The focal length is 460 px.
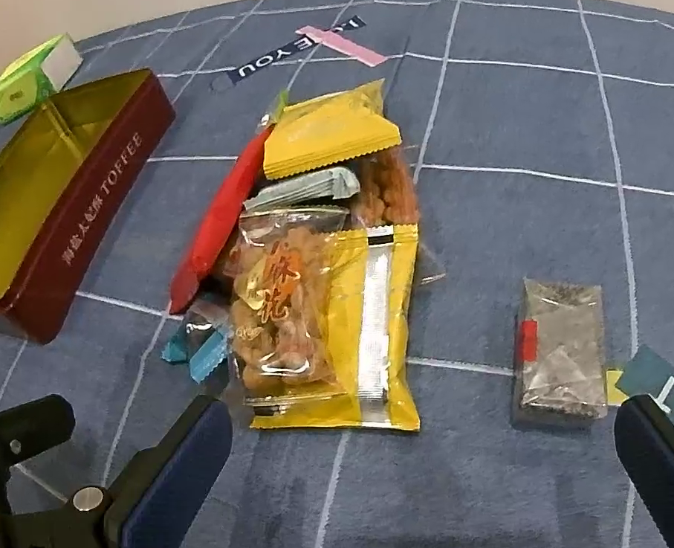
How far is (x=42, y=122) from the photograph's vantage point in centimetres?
40.0

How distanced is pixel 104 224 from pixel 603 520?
35.3 cm

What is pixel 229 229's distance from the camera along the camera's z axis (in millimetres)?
231

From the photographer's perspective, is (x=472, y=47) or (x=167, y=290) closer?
(x=167, y=290)

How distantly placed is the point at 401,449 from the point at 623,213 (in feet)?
0.579

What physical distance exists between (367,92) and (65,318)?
0.248 meters

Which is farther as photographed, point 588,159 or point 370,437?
point 588,159

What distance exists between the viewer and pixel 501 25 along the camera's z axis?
35.2 centimetres

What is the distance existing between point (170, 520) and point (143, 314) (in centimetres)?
20.2

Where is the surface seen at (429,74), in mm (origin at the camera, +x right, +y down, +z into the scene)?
(67, -155, 327)

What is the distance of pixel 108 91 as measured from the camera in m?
0.380

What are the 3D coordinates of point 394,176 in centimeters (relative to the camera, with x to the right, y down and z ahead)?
(3.1, -5.4, 25.0)

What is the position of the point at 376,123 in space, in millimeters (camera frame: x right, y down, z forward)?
(18, -77, 225)

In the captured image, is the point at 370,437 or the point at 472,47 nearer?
the point at 370,437

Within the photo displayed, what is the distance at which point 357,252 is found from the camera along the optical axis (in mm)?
220

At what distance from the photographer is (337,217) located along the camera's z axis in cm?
22.6

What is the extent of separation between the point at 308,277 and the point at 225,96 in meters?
0.255

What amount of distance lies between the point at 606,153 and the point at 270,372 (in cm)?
23.6

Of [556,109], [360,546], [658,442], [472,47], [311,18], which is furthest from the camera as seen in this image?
[311,18]

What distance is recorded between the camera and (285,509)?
18.0 cm

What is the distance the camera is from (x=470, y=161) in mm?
266

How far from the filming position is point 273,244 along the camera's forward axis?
0.683 feet

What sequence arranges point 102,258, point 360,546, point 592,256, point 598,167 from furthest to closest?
point 102,258 > point 598,167 > point 592,256 > point 360,546
